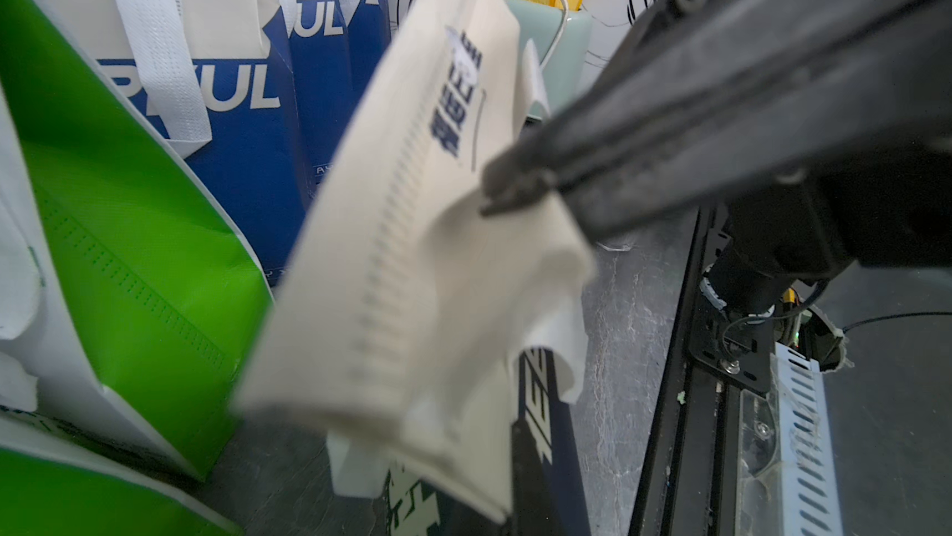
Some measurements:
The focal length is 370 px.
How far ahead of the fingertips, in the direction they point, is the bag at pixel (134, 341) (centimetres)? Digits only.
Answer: 7.1
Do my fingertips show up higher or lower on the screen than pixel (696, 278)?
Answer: Lower.
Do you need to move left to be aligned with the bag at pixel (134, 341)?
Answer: Yep.
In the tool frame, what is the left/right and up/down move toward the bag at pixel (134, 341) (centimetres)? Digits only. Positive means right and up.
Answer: [-17.3, -3.7]
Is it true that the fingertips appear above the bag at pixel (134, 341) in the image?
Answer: Nope.
